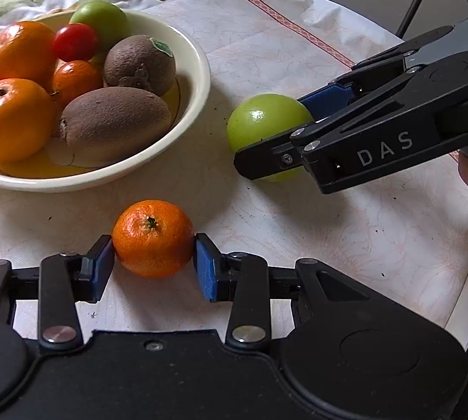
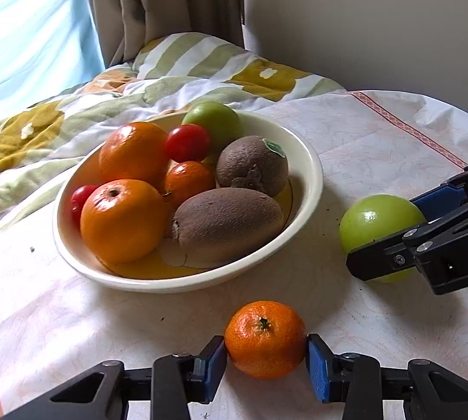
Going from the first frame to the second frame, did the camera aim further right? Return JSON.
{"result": "no"}
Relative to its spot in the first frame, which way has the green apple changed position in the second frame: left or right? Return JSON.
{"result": "right"}
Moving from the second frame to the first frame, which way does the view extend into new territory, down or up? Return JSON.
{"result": "down"}
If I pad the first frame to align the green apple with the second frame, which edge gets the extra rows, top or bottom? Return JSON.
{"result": "top"}
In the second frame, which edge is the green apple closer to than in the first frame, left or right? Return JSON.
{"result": "right"}
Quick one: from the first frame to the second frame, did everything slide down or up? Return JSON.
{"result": "down"}
